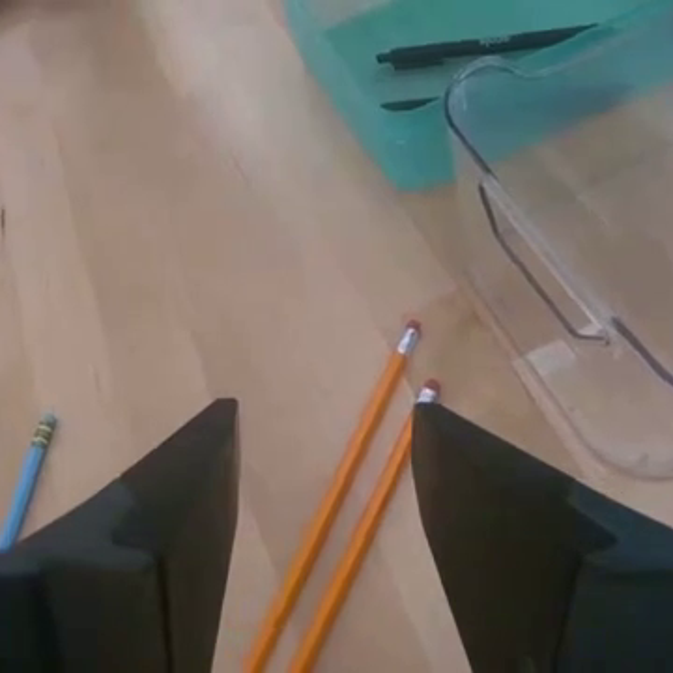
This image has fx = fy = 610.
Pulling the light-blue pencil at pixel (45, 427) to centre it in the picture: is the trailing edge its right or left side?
left
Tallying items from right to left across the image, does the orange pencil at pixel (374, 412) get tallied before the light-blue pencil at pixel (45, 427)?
yes
